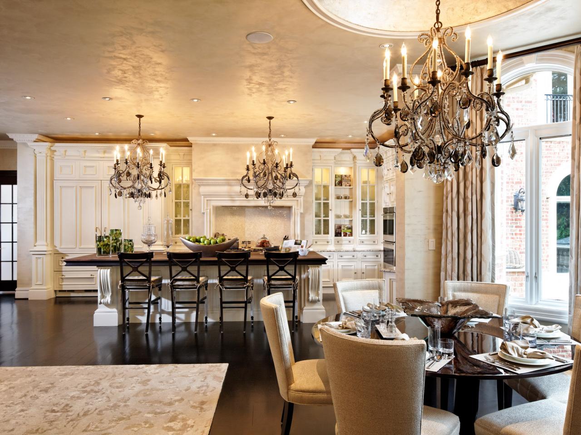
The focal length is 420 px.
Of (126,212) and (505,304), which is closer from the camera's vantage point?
(505,304)

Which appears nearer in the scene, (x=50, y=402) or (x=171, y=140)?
(x=50, y=402)

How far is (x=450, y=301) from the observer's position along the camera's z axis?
101 inches

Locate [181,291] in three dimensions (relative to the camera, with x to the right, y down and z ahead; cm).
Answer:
(-148, 101, 564)

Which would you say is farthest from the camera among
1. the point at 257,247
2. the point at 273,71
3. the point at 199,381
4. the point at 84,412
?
the point at 257,247

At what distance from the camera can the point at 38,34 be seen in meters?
3.36

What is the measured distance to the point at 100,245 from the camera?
5.63 m

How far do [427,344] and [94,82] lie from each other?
170 inches

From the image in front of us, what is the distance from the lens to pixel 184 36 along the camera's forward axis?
3385mm

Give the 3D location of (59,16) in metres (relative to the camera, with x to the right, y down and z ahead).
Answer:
(-1.70, -1.48, 3.05)

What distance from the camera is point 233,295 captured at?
5.70 meters

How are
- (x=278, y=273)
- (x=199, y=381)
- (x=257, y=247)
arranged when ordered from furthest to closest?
(x=257, y=247), (x=278, y=273), (x=199, y=381)

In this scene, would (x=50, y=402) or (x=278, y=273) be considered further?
(x=278, y=273)

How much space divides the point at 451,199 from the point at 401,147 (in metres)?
1.79

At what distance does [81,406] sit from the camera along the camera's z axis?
3.09 m

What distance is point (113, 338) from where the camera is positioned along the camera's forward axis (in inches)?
192

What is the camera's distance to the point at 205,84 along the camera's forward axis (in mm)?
4648

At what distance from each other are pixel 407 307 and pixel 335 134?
5399mm

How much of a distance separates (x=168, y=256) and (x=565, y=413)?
434 centimetres

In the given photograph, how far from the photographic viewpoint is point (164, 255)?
5801 millimetres

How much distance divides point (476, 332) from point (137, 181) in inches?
196

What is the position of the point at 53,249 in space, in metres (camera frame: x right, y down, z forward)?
(-4.39, 0.60, 7.70)

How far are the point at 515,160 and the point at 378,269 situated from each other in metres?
4.46
